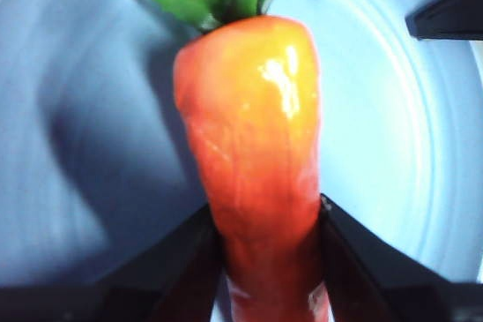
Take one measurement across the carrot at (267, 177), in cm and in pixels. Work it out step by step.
Actual size ≈ 3.0 cm
Endpoints: (202, 180), (318, 176)
Size in pixels = √((318 - 202)² + (180 - 176)²) = 116 px
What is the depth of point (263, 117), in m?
0.092
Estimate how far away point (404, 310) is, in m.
0.068
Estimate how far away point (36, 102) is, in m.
0.117
